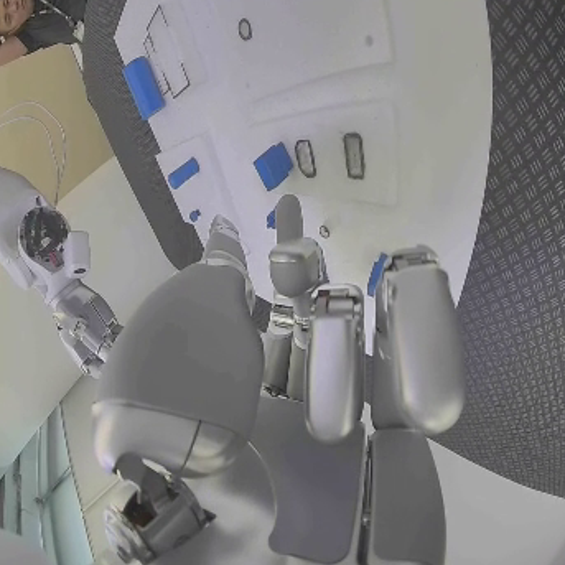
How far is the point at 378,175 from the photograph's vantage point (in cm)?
12.6

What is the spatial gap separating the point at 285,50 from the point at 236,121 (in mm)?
80

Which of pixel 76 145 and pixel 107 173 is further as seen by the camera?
pixel 107 173

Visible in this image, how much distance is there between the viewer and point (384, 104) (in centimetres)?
10.0

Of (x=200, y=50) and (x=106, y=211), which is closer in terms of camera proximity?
(x=200, y=50)

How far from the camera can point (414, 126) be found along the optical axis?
0.100 m

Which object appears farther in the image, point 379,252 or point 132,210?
point 132,210

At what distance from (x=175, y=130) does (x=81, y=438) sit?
182.5cm

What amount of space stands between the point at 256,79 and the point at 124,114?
0.372 meters

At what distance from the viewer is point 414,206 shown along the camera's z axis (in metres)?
0.127

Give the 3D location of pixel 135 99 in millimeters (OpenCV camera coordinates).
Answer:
(-170, -176, 194)

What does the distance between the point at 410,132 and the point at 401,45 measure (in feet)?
0.124

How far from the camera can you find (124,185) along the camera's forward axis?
1.215 meters

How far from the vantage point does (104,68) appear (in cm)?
26.1

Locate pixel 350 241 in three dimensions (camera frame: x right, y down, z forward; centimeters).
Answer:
(5.6, -2.6, 18.0)

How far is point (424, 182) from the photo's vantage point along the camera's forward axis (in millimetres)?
114

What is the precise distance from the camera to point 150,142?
314 mm

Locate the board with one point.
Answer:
[343,2]
